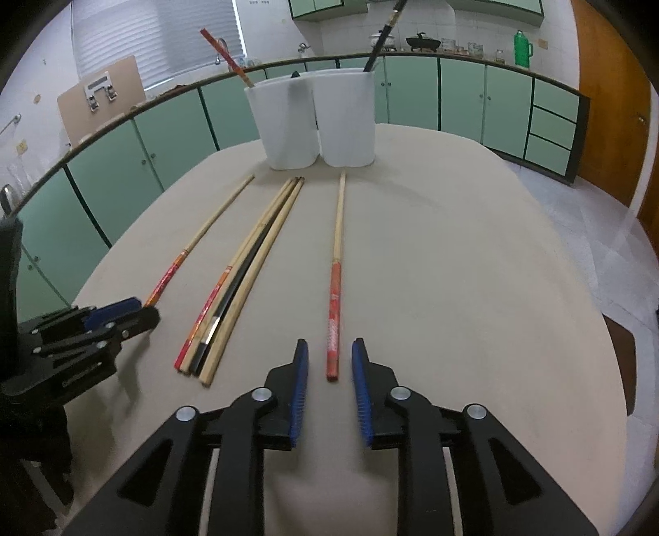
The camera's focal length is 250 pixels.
Estimate depth: the point at x=358, y=341. Answer in a sentence. -> Seen from the camera, the point at x=358, y=341 lies at a depth of 0.119 metres.
Going by depth from the camera, is the point at x=540, y=263 the nearer one relative to the point at x=328, y=359? -> No.
What's the 3D distance the counter near x=473, y=288 to the point at x=466, y=121? Answer in a sentence. -> A string stretched from the counter near x=473, y=288 to the point at x=466, y=121 would measure 2.059 metres.
depth of the counter near x=473, y=288
Answer in a sentence. -> Along the camera's viewing axis, the counter near x=473, y=288 is 0.145 metres out.
